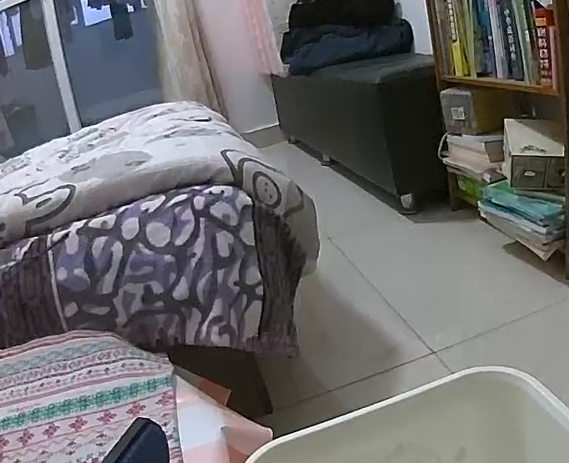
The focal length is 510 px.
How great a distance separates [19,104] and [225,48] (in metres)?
1.180

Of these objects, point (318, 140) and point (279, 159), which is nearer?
point (318, 140)

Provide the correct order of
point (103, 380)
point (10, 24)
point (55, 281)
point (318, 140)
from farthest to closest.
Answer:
point (10, 24)
point (318, 140)
point (55, 281)
point (103, 380)

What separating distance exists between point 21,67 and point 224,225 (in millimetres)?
2452

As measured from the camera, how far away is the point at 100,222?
660 mm

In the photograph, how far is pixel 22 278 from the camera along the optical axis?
62.2 cm

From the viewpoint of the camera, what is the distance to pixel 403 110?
1269mm

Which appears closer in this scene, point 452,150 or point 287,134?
point 452,150

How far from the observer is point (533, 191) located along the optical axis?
0.931 metres

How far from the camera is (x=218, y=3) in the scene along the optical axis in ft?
8.054

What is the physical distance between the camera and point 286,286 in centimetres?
70.7

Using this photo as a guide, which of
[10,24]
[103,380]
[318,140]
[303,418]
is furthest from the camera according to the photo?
[10,24]

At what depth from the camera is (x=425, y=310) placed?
0.941 m

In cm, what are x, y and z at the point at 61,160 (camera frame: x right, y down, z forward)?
(-56.8, -18.5, 120.4)

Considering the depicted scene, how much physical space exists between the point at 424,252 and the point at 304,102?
1.058 meters

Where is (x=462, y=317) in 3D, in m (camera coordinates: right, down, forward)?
(0.324, 0.155, 0.889)

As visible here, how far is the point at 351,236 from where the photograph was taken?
1350 mm

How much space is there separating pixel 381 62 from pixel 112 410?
1.411 m

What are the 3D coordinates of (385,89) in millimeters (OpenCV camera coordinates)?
(244, -360, 1247)

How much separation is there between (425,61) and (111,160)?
3.064 ft

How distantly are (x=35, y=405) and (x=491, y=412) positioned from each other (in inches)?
16.74

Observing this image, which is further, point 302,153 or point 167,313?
point 302,153

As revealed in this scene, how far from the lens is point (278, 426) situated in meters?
0.741
